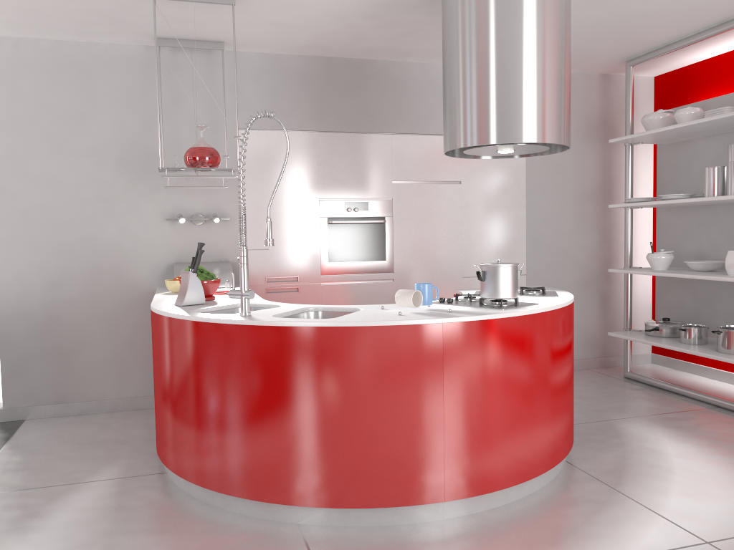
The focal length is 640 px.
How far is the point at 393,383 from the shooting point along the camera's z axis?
8.60 feet

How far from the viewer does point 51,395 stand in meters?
4.45

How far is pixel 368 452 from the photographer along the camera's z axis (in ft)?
8.64

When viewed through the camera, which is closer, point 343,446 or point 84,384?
point 343,446

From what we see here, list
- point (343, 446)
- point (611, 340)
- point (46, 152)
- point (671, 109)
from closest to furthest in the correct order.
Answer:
point (343, 446) < point (46, 152) < point (671, 109) < point (611, 340)

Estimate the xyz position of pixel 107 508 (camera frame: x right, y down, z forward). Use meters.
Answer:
(-1.19, 1.07, 2.92)

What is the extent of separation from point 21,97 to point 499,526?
401cm

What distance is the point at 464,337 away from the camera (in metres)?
2.68

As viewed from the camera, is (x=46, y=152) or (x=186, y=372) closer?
(x=186, y=372)

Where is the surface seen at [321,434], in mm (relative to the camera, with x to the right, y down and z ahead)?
(-189, 663, 2641)

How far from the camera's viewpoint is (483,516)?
9.06ft

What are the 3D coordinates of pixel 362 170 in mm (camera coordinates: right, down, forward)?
(-37, -825, 4991)

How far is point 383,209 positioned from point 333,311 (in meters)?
2.08

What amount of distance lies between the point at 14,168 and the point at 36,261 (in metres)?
0.64

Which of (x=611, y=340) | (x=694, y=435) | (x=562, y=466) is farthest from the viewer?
(x=611, y=340)

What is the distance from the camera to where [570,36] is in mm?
3134

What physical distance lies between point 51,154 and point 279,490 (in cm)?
301

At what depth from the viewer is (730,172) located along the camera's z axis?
4.05 m

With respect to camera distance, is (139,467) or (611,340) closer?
(139,467)

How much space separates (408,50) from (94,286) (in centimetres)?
286

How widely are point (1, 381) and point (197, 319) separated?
8.43ft

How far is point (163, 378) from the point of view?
3.14 metres

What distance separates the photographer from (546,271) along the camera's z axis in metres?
5.51
